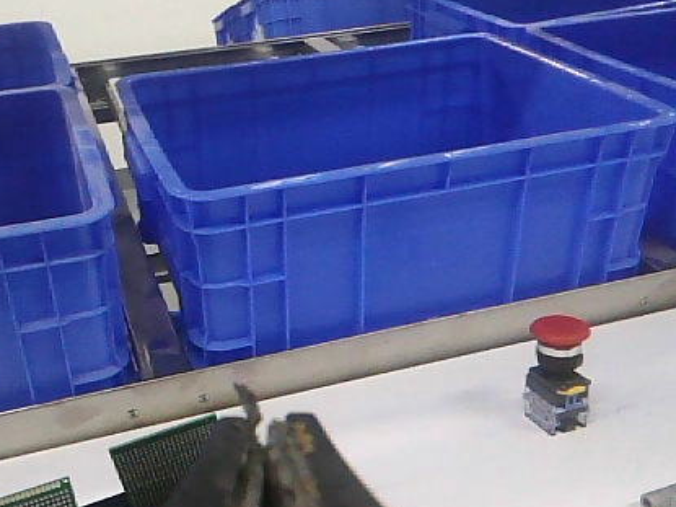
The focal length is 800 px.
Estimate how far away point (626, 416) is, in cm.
57.9
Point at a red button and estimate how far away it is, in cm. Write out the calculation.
Pixel: (562, 331)
Endpoints: (530, 331), (590, 331)
Span in the image = 590 − 530 = 60 px
True span ≈ 3.9 cm
Depth = focal length × true span / span in the image = 800 × 3.9 / 60 = 52.0 cm
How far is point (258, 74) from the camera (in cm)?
84.9
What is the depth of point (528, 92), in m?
0.843
